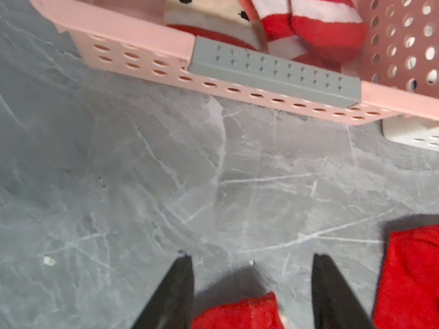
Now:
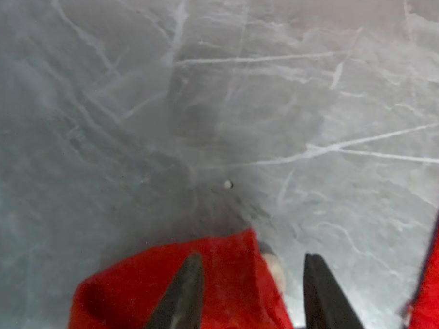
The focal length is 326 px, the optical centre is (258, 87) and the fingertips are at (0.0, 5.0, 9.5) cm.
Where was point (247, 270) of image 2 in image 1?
[271, 320]
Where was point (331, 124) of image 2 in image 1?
[312, 220]
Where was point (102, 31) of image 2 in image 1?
[175, 163]
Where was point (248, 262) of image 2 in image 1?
[269, 314]
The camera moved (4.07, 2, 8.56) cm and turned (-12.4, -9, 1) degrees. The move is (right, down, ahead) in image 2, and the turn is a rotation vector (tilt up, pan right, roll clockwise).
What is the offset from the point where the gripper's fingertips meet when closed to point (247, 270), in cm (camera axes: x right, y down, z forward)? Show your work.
In image 1: (271, 320)
Lens distortion: small
Corrected for the turn = (271, 320) rotated by (12.4, 9, -1) degrees = (322, 229)
Shift in x = 322 - 247 = 75 px
Pixels from centre = 322 - 258 = 64 px
Depth = (focal length * move right - pixels from centre * move ahead) / shift = (326 * 4.07 - 64 * 8.56) / 75 = (1326.82 - 547.84) / 75 = 778.98 / 75 = 10.4 cm
Right of the camera ≈ -0.4 cm
Down from the camera ≈ 5.5 cm
Offset = (right, down, depth) - fingertips = (-0.4, 5.5, 10.4) - (0.0, 5.0, 9.5) = (-0.4, 0.5, 0.9) cm
Between the fingers? maybe
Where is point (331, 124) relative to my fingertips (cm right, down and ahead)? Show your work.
In image 1: (312, 220)
Lens distortion: small
Corrected for the turn = (312, 220) rotated by (12.4, 9, -1) degrees = (363, 145)
Shift in x = 363 - 331 = 32 px
Pixels from centre = 363 - 258 = 105 px
Depth = (focal length * move right - pixels from centre * move ahead) / shift = (326 * 4.07 - 105 * 8.56) / 32 = (1326.82 - 898.8) / 32 = 428.02 / 32 = 13.4 cm
Right of the camera = (x - centre x) * depth / focal length = (331 - 258) * 13.4 / 326 = 3.0 cm
Down from the camera = (y - centre y) * depth / focal length = (124 - 87) * 13.4 / 326 = 1.5 cm
Offset = (right, down, depth) - fingertips = (3.0, 1.5, 13.4) - (0.0, 5.0, 9.5) = (3.0, -3.5, 3.9) cm
Between the fingers? no
